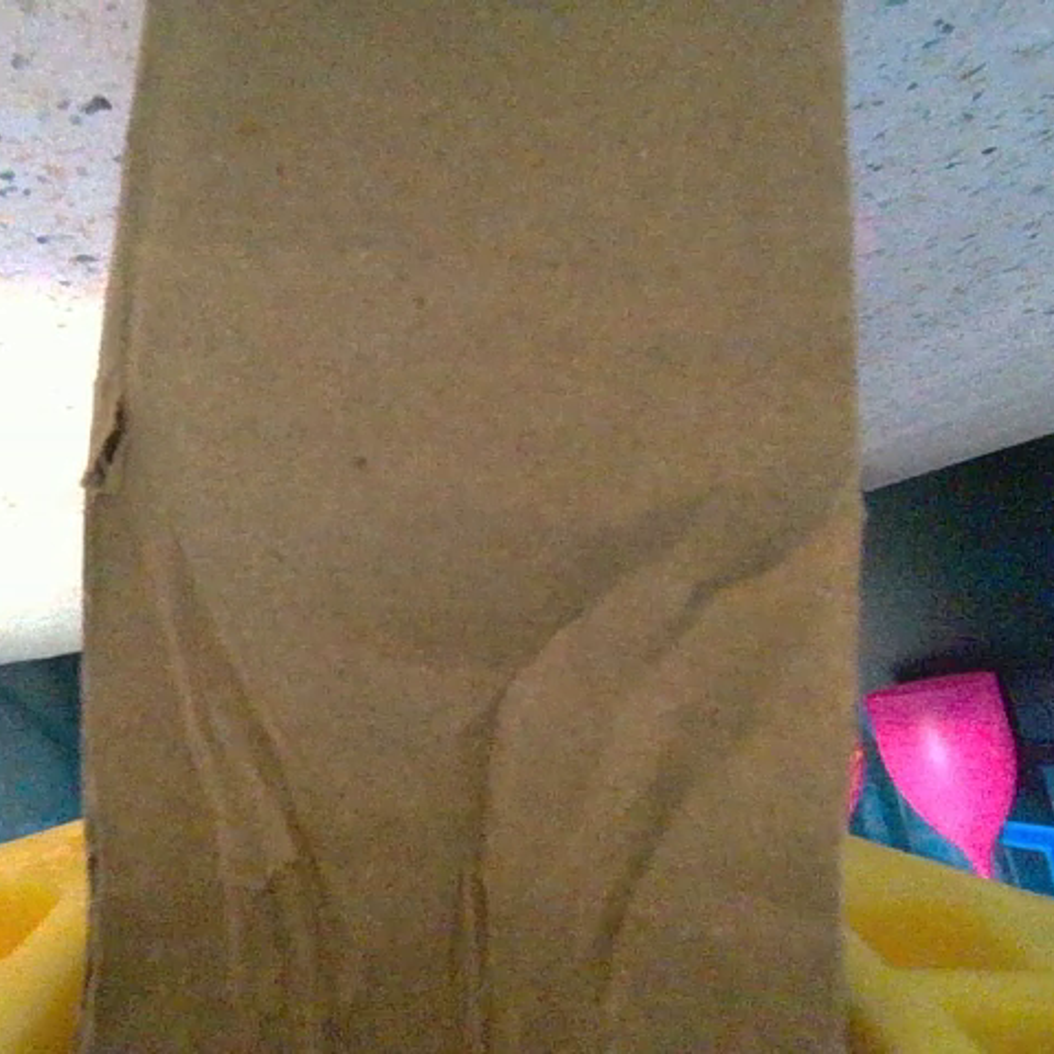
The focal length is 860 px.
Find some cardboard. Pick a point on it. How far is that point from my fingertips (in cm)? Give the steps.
Where the fingertips would meet: at (448, 839), depth ~ 9.3 cm
Cardboard: at (473, 525), depth ~ 6.1 cm
Forward = object depth - fingertip depth = 6.1 - 9.3 = -3.2 cm
Right of the fingertips ~ 0.1 cm
Down from the fingertips ~ -3.4 cm
Distance = sqrt(forward**2 + right**2 + down**2) = sqrt((-3.2)**2 + 0.1**2 + (-3.4)**2) = 4.7 cm
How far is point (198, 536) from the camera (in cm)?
6.1
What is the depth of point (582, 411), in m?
0.062
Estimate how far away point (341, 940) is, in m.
0.060
